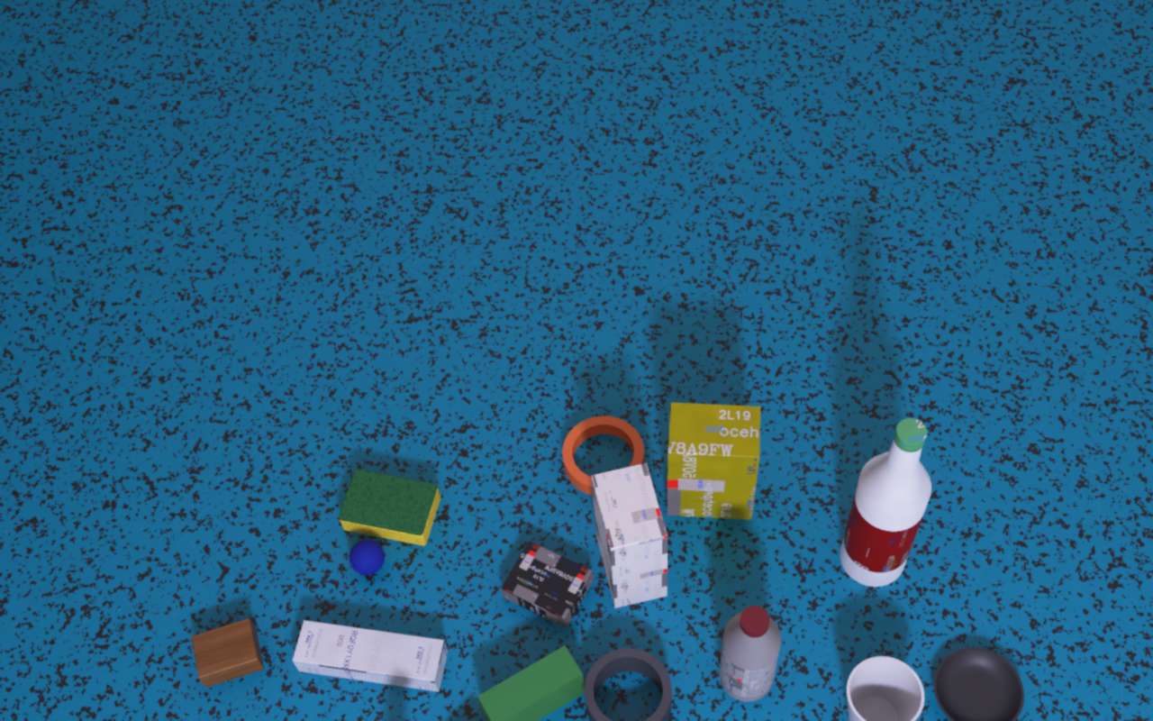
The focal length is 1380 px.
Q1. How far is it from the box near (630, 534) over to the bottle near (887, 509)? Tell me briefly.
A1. Looks like 27cm.

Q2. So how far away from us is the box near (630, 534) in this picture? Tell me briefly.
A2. 147cm or so.

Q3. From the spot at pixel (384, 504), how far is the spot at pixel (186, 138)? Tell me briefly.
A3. 72cm

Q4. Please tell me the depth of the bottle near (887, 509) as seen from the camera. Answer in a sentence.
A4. I'd estimate 145cm.

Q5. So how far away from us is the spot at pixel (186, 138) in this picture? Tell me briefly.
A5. About 204cm.

